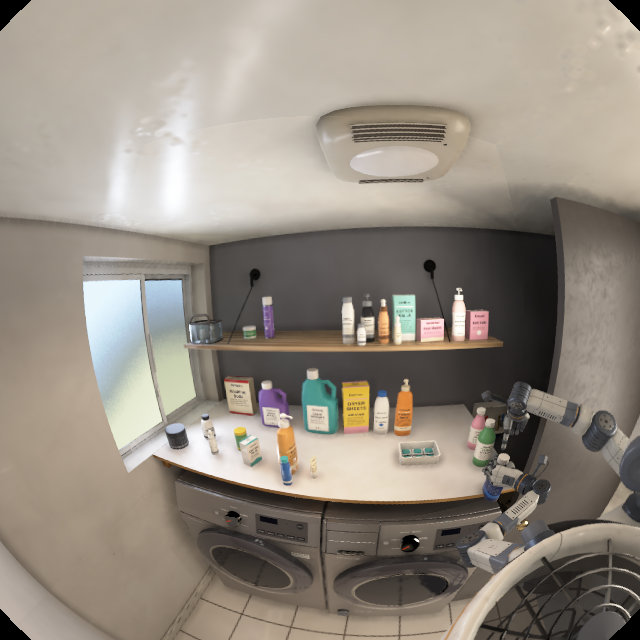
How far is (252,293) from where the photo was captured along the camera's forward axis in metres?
1.473

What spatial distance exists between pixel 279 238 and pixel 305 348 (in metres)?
0.695

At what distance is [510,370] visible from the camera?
4.065 ft

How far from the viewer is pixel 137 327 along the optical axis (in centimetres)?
105.5

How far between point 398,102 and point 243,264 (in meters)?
1.291

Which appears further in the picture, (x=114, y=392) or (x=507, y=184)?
(x=114, y=392)

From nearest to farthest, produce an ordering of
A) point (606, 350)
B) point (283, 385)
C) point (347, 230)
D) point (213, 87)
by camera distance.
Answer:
point (213, 87) → point (606, 350) → point (347, 230) → point (283, 385)

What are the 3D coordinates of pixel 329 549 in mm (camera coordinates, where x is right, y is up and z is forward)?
(35, -855, 701)

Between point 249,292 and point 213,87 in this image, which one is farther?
point 249,292

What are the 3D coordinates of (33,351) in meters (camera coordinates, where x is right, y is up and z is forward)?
(-0.891, -0.098, 0.446)

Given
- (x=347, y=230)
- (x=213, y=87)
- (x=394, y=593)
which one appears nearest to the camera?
(x=213, y=87)

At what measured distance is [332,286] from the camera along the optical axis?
1.380 meters

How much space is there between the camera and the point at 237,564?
78.6 cm

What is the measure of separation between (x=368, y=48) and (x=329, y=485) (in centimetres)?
112.8

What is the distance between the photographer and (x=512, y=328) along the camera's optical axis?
1.209 meters

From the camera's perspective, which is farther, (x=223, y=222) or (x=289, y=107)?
(x=223, y=222)

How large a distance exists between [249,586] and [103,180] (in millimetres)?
1839

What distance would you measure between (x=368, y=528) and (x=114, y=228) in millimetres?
1496

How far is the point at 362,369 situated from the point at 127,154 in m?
1.376

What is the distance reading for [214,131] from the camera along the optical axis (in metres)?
0.363

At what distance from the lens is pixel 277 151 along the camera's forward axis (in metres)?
0.479

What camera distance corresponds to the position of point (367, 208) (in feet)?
3.131

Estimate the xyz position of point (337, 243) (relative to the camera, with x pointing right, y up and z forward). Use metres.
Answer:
(0.093, 0.408, 1.343)
